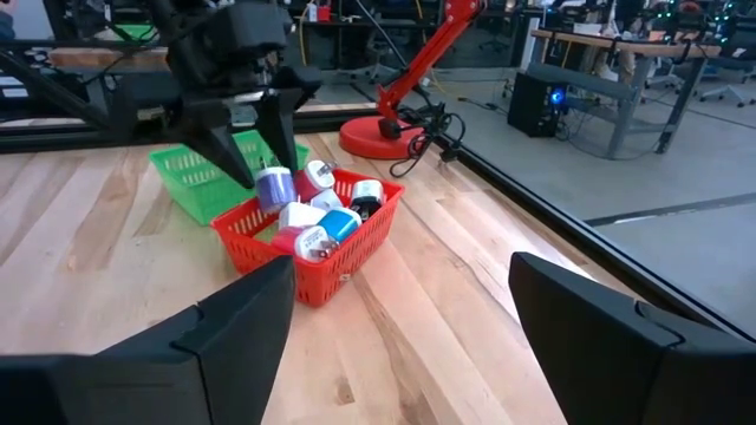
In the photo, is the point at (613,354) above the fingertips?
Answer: No.
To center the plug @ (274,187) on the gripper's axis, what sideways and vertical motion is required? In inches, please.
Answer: It's 4.0 in to the left and 1.7 in down.
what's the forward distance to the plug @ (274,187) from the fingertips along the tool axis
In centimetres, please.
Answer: About 22.7 cm along the axis.
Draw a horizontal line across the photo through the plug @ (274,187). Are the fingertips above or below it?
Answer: The fingertips appear below the plug @ (274,187) in the photo.
